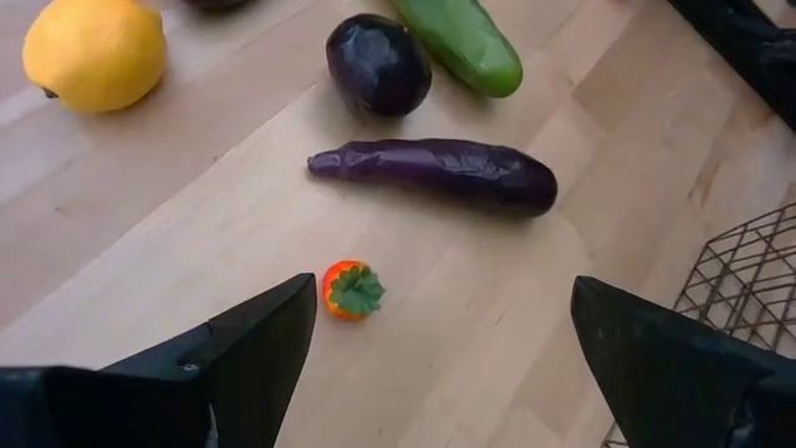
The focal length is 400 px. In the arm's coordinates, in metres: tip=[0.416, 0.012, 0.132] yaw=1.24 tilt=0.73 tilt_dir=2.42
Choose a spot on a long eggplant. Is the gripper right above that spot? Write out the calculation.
Long eggplant: pixel (434, 173)
Going straight down, the gripper lands at: (341, 331)
Offset right in the picture ~ 0.047 m
Offset up in the picture ~ 0.093 m
Picture right, in the arm's axes = (cos(yaw), sin(yaw)) = (cos(1.24), sin(1.24)) = (0.325, 0.946)
Picture up, in the arm's axes = (-sin(yaw), cos(yaw)) = (-0.946, 0.325)
Move = offset right * picture right + offset up * picture up = 0.047 * (0.325, 0.946) + 0.093 * (-0.946, 0.325) = (-0.073, 0.075) m
New position = tip + move = (0.416, 0.012) + (-0.073, 0.075) = (0.343, 0.087) m
Distance to move = sqrt((-0.073)**2 + 0.075**2) = 0.105 m
Lined up (within 0.02 m)? 0.105 >= 0.02, so no
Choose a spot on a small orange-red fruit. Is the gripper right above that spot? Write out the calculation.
Small orange-red fruit: pixel (352, 289)
Going straight down, the gripper lands at: (341, 331)
Offset right in the picture ~ 0.000 m
Offset up in the picture ~ 0.020 m
Picture right, in the arm's axes = (cos(yaw), sin(yaw)) = (cos(1.24), sin(1.24)) = (0.325, 0.946)
Picture up, in the arm's axes = (-sin(yaw), cos(yaw)) = (-0.946, 0.325)
Move = offset right * picture right + offset up * picture up = 0.000 * (0.325, 0.946) + 0.020 * (-0.946, 0.325) = (-0.019, 0.007) m
New position = tip + move = (0.416, 0.012) + (-0.019, 0.007) = (0.397, 0.019) m
Distance to move = sqrt((-0.019)**2 + 0.007**2) = 0.02025 m
Lined up (within 0.02 m)? 0.02025 >= 0.02, so no
